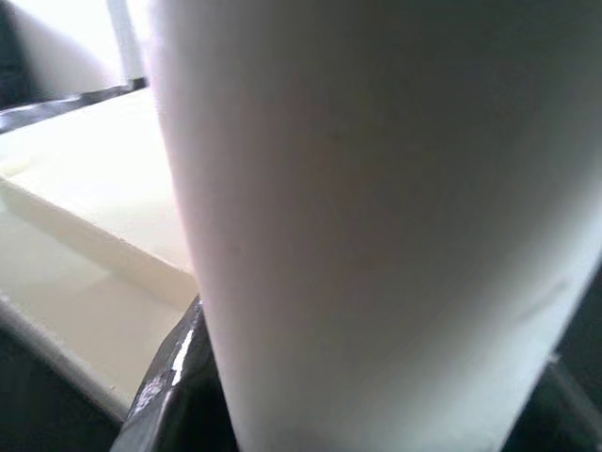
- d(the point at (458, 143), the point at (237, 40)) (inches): 1
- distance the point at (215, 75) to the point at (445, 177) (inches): 1
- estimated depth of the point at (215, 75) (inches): 2
